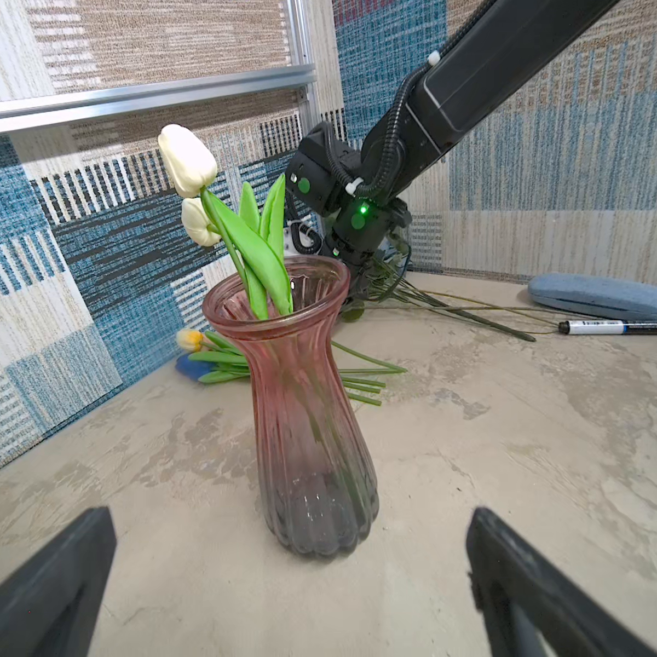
Moving straight along its axis, the tool tip reaches the level of the vase @ <312, 453> after 0.133 m.
The vase @ <312, 453> is positioned to the gripper's right.
